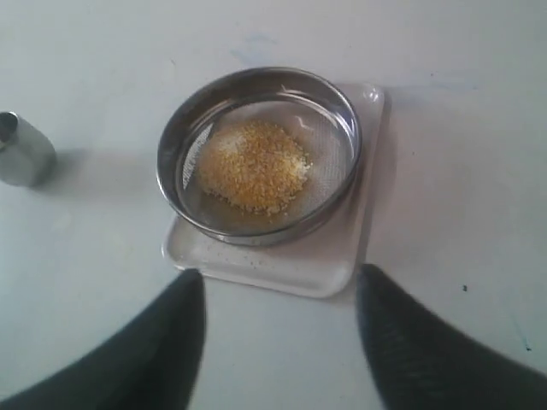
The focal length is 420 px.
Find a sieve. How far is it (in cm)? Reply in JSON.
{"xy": [293, 98], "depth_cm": 47.3}
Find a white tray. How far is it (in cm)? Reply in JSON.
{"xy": [314, 265], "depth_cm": 38.5}
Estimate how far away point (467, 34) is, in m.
0.494
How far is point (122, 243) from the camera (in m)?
0.446
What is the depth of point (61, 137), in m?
0.557
